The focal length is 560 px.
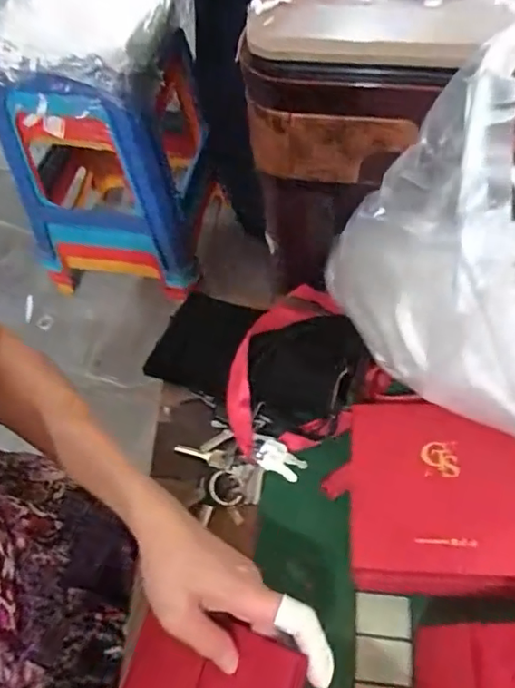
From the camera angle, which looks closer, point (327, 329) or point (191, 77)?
point (327, 329)

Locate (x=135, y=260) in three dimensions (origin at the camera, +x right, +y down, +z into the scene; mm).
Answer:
(-243, -166, 1118)

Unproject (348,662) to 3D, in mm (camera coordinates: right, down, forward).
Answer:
(68, 237, 419)

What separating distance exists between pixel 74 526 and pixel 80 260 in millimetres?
738

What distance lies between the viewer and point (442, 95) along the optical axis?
388 mm

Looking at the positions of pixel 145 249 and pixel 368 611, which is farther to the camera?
pixel 145 249

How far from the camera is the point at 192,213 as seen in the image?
100.8 centimetres

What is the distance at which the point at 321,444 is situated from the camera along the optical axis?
502 millimetres

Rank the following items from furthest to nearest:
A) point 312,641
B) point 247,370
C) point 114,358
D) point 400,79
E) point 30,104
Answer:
point 114,358
point 30,104
point 247,370
point 400,79
point 312,641

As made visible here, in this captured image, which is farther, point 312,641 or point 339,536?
point 339,536

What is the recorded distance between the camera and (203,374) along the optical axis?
0.549m

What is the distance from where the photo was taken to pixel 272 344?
53.0cm

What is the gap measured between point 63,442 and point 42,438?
0.037m

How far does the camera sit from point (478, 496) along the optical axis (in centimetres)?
42.7

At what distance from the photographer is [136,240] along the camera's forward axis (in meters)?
1.068

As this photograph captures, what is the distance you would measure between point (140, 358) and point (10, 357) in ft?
2.759

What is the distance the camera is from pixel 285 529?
0.480 m

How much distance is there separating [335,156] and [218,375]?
0.753 feet

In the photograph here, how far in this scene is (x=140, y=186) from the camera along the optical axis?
964 millimetres

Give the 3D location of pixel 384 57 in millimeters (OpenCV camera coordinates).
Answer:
(90, -202, 391)

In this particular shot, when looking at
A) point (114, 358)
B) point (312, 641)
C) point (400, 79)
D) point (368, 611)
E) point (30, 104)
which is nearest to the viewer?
point (312, 641)

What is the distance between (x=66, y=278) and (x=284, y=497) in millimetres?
879

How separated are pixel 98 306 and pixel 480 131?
1.107 metres
